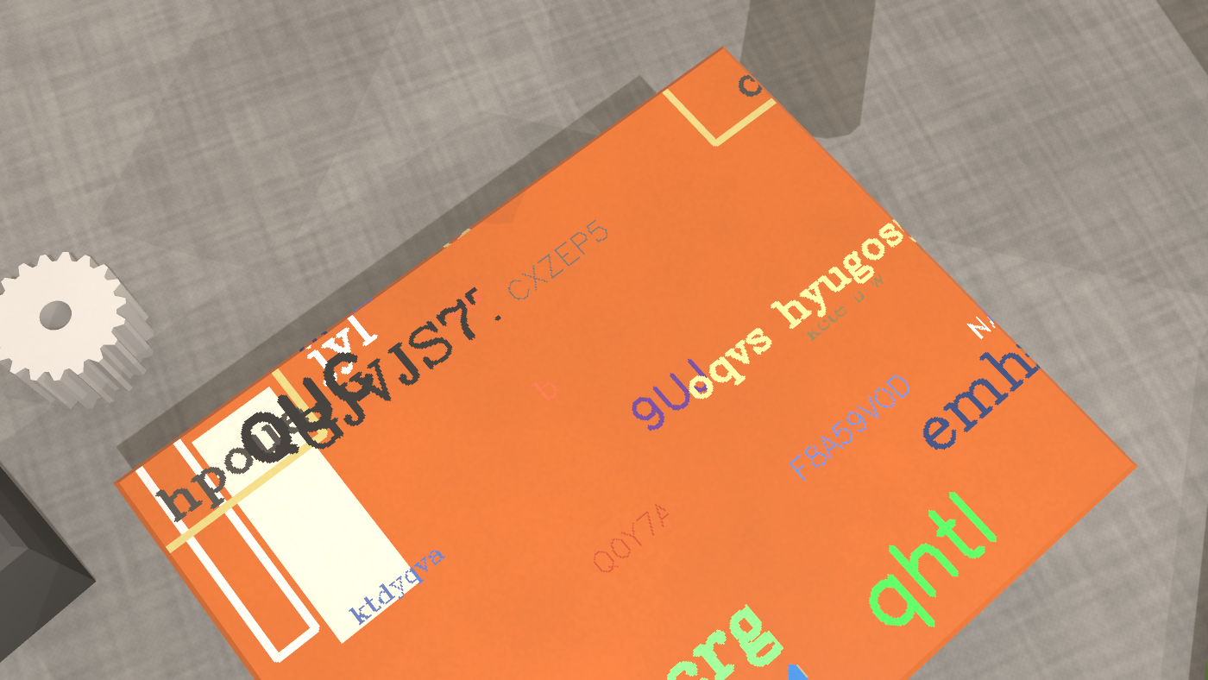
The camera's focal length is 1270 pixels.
Point (225, 216) — depth?
A: 45 cm B: 85 cm C: 24 cm
-> C
Estimate the distance from the camera to the gear near (72, 330).
A: 13 cm B: 36 cm C: 8 cm D: 22 cm
-> D
between point (930, 338) and point (229, 309) which is further from camera
A: point (229, 309) B: point (930, 338)
-> A
